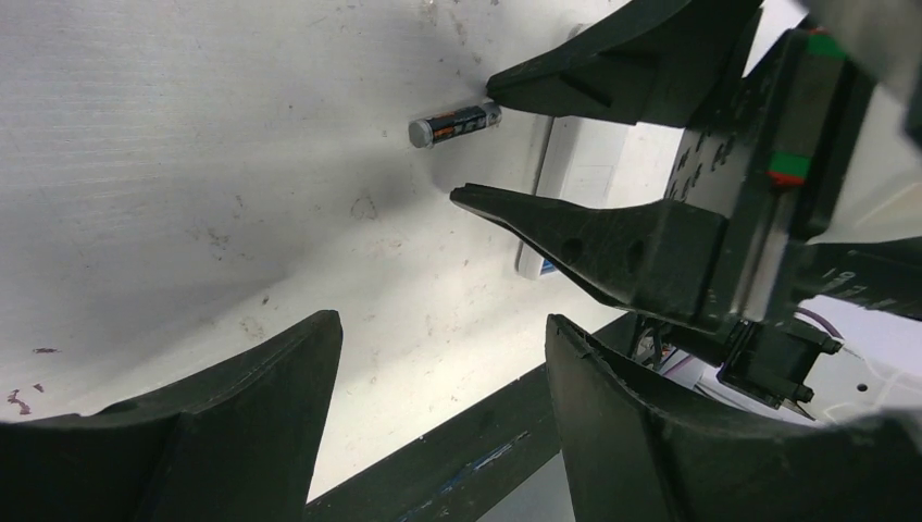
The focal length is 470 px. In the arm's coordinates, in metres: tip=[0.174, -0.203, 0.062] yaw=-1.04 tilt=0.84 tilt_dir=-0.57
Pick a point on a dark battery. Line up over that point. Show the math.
Dark battery: at (433, 129)
Going straight down, the gripper lands at: (348, 258)
Gap right in the image: about 0.036 m
Gap up in the image: about 0.045 m
Image right, in the arm's axes = (cos(yaw), sin(yaw)) = (cos(-1.04), sin(-1.04)) = (0.506, -0.862)
Image up, in the arm's axes = (-sin(yaw), cos(yaw)) = (0.862, 0.506)
Move = gap right * image right + gap up * image up = 0.036 * (0.506, -0.862) + 0.045 * (0.862, 0.506) = (0.057, -0.008) m
Goal = tip + move = (0.174, -0.203) + (0.057, -0.008) = (0.231, -0.211) m
Length of the move = sqrt(0.057^2 + (-0.008)^2) = 0.058 m
Lined up before the move (within 0.02 m)? 0.058 >= 0.02, so no
